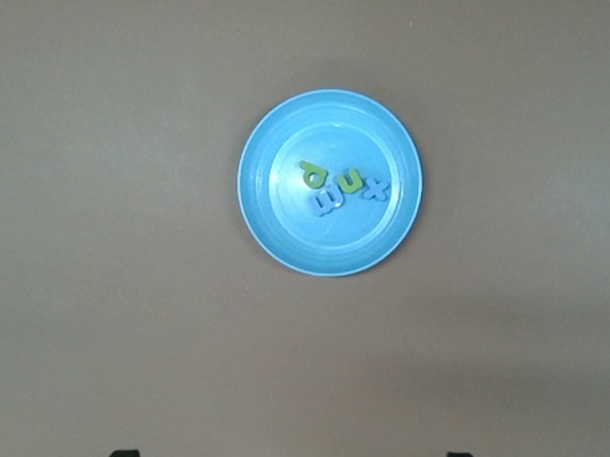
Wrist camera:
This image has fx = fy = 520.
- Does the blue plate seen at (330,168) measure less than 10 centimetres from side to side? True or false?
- false
